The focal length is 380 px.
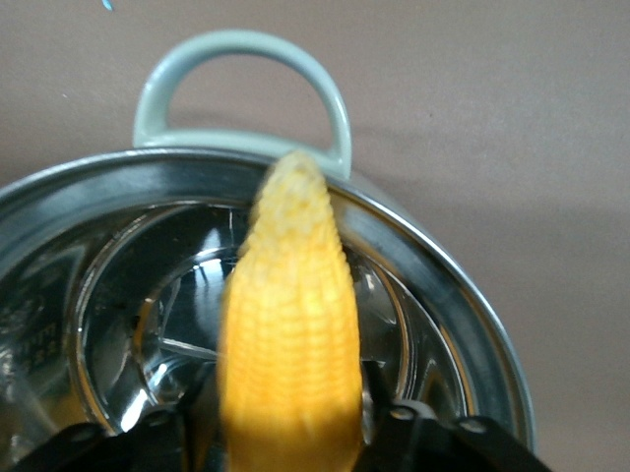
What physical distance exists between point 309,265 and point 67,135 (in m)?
0.209

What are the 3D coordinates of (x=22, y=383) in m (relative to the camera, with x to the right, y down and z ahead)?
(-0.138, 0.068, 0.176)

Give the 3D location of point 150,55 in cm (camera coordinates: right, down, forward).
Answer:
(-10.2, -11.1, 22.9)

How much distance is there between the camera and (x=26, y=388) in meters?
0.178

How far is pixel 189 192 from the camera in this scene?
12.2 cm

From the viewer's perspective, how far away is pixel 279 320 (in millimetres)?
120

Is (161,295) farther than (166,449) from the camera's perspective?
Yes

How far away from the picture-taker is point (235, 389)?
0.127 metres

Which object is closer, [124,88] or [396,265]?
[396,265]

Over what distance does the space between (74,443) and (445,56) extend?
253 millimetres

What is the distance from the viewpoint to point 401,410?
11.4 cm

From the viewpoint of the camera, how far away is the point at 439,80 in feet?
0.762

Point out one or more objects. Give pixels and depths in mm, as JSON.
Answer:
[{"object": "yellow corn cob", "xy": [287, 345], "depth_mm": 121}]

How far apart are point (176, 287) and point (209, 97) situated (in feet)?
0.386

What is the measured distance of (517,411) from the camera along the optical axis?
0.449ft

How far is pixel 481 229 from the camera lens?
0.252 m

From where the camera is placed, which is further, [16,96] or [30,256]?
[16,96]

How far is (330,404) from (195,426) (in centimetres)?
4.4
